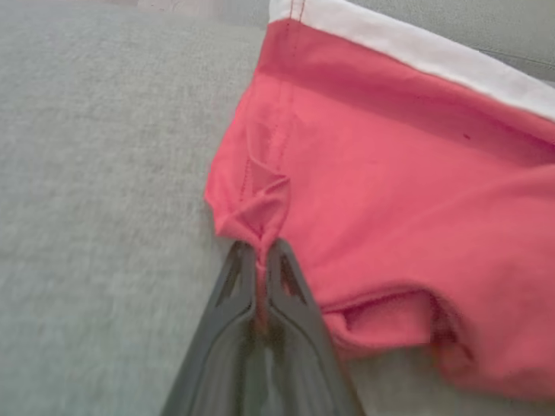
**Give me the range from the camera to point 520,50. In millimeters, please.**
450 millimeters

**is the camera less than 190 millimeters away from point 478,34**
no

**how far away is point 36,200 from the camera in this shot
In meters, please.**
0.106 meters

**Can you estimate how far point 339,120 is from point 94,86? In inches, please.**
4.1 inches

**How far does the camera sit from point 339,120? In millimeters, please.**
160 millimeters

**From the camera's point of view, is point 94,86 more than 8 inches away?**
no

